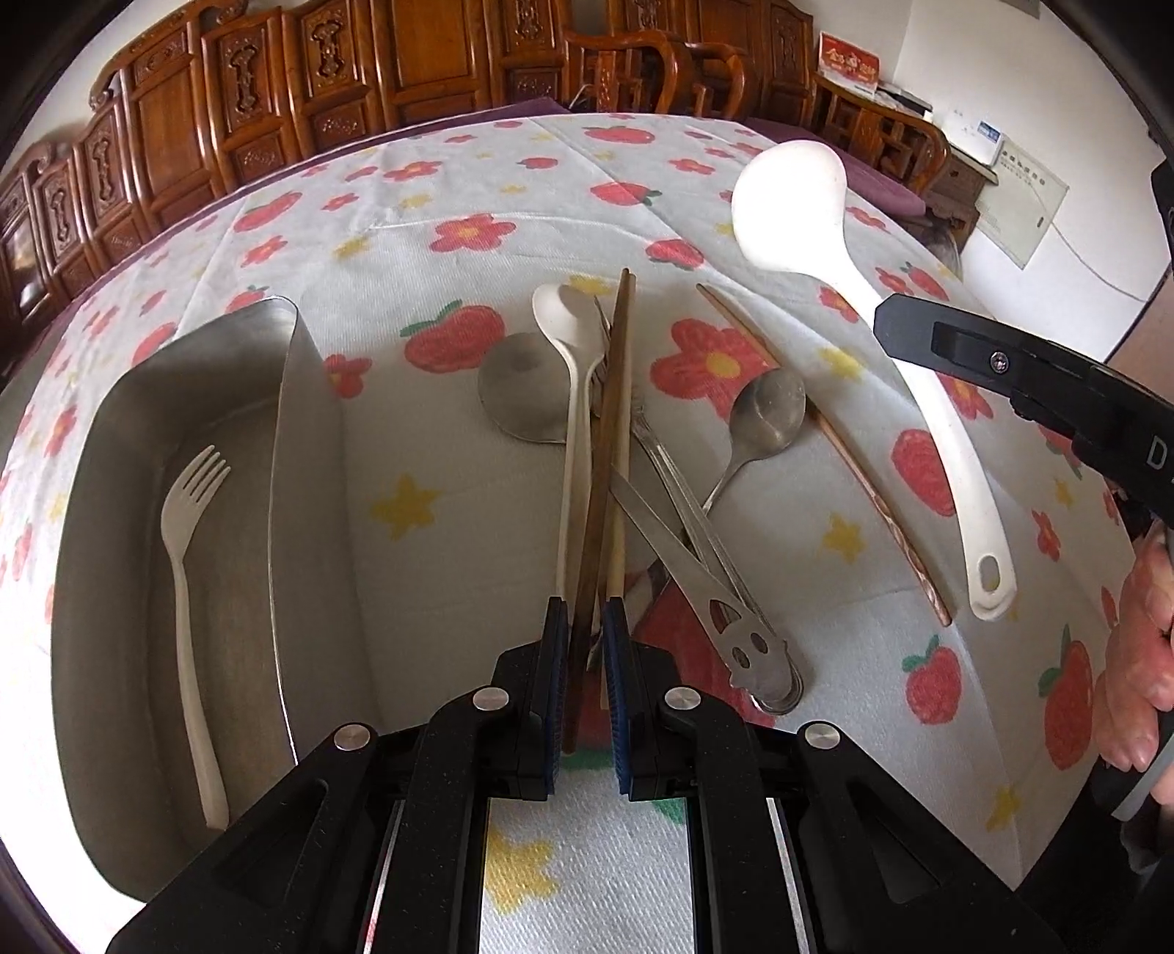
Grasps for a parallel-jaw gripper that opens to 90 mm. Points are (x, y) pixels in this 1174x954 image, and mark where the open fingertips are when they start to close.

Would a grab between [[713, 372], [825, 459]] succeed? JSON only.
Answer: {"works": true}

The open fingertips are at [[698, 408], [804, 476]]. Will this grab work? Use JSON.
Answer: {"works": false, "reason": "slips"}

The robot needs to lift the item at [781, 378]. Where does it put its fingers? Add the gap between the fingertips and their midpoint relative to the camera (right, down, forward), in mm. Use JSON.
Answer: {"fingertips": [[713, 387], [815, 450]], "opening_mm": 51, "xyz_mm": [74, -34, 175]}

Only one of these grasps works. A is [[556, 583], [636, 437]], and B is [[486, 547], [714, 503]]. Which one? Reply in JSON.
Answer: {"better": "B", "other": "too_narrow"}

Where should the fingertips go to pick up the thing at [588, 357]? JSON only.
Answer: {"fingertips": [[538, 488], [655, 475]]}

